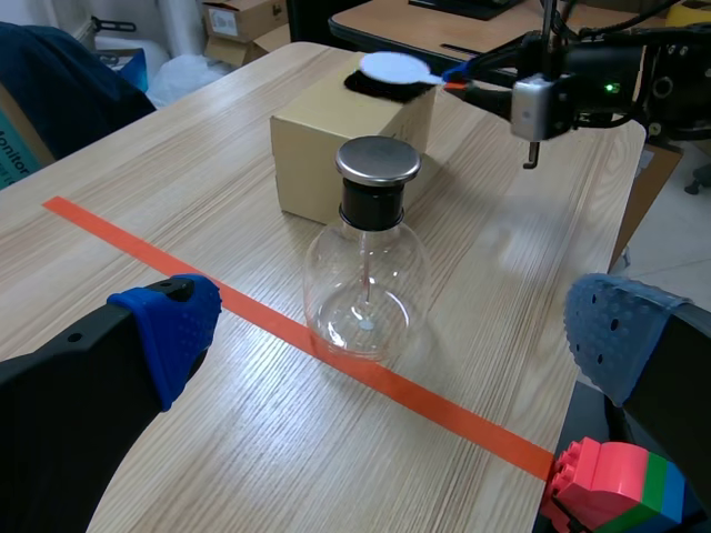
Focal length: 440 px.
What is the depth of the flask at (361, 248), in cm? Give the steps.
True size ≈ 8.0 cm
Edges: (309, 248), (423, 248)
Size in pixels = 423 - 309 = 114 px
Distance from the camera = focal length * true size / size in pixels = 440 * 8.0 / 114 = 30.9 cm
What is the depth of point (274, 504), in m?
0.264
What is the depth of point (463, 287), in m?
0.385
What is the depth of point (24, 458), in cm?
6.1
